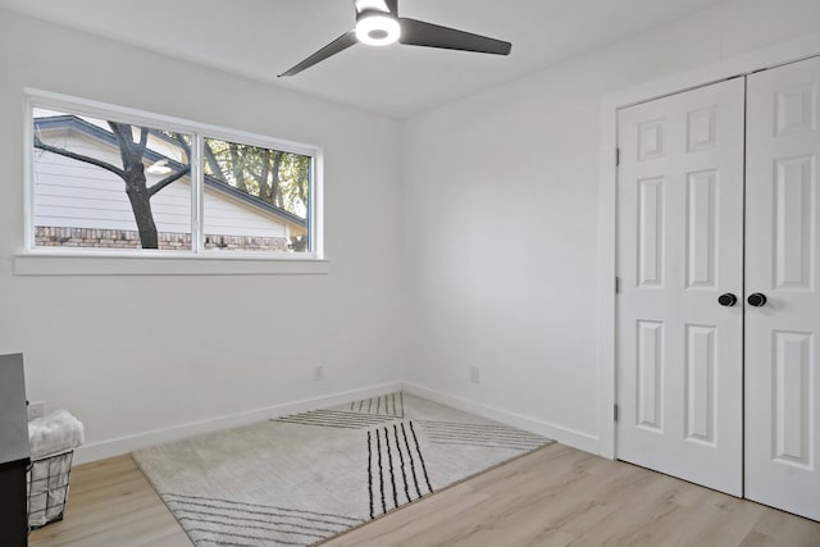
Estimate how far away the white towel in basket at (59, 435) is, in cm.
208.8
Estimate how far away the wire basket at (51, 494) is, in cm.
203.7
